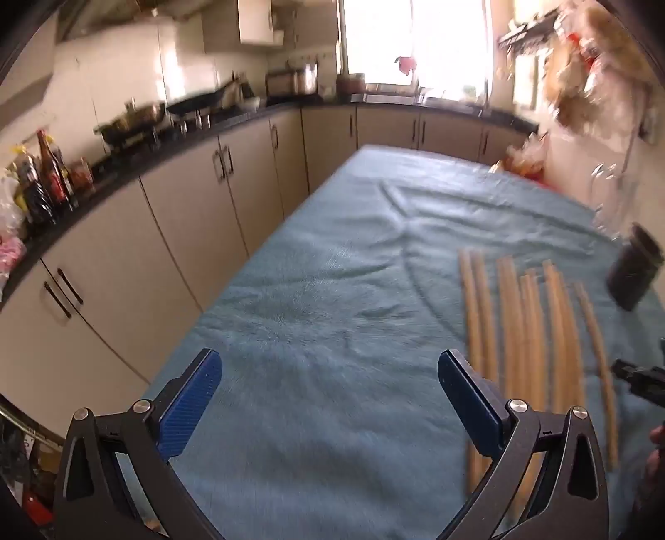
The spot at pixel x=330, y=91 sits 1.59 metres from the camera.
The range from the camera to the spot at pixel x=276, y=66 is 1.55 metres.
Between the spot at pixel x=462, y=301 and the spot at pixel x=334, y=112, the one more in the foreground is the spot at pixel x=462, y=301.
